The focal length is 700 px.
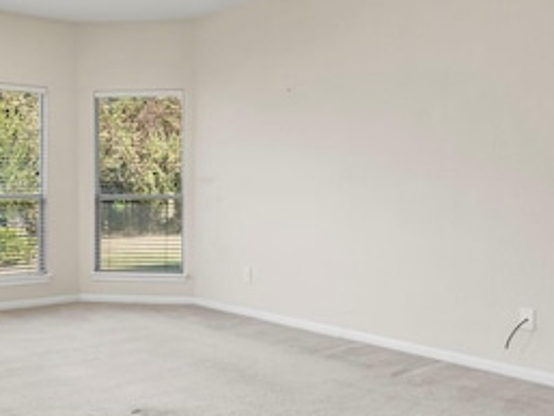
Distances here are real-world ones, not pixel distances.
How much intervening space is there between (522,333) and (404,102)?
1.59 metres

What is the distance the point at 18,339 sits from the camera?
4690 millimetres

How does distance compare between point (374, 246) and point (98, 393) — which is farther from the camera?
point (374, 246)

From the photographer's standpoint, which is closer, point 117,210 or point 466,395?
point 466,395

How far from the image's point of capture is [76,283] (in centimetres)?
637

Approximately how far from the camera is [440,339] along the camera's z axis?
179 inches

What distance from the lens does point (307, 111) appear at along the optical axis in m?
5.34

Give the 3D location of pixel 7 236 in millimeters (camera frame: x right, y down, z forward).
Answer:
(-2416, 252, 5938)

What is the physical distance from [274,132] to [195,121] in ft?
3.33

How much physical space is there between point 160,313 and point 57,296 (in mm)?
1123

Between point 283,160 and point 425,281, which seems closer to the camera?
point 425,281

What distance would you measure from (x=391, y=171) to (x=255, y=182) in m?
1.35

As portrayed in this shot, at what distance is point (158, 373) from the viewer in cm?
399

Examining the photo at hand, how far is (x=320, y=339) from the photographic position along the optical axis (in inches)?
198

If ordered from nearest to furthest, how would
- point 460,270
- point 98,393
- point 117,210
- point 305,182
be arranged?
point 98,393 → point 460,270 → point 305,182 → point 117,210

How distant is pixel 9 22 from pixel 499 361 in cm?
466

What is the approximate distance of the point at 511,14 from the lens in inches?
165

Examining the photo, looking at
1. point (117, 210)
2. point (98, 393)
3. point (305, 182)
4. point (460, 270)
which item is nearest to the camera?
point (98, 393)

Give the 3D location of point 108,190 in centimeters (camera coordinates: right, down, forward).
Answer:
(-160, -16, 640)

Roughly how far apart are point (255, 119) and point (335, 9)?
44.0 inches

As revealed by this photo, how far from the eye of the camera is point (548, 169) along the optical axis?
4.06 metres

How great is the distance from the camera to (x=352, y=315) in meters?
5.04

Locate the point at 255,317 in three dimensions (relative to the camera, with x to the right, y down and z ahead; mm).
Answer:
(-201, 898, 5725)
